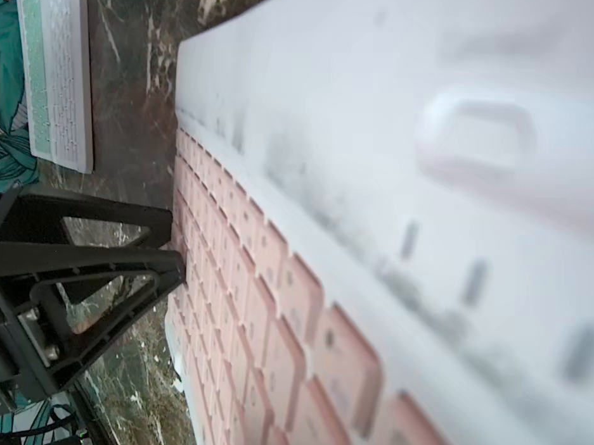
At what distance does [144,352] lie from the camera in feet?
0.968

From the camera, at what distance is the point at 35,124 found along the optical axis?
0.525 meters

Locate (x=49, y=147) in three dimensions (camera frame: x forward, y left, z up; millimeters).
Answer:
(470, 285, 79)

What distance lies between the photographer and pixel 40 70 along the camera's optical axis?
47.5 cm

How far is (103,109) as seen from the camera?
1.066ft

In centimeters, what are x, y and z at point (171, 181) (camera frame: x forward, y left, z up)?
(24.2, 7.3, 2.1)

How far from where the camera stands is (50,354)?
162mm

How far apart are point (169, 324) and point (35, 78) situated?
1.354 ft

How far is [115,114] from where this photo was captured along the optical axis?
307mm

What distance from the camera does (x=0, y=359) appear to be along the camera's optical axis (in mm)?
154

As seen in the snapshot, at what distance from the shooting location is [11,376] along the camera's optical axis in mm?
158

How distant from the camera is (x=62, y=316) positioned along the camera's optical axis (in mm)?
166

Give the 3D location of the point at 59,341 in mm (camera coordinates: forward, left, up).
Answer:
(164, 100, -47)
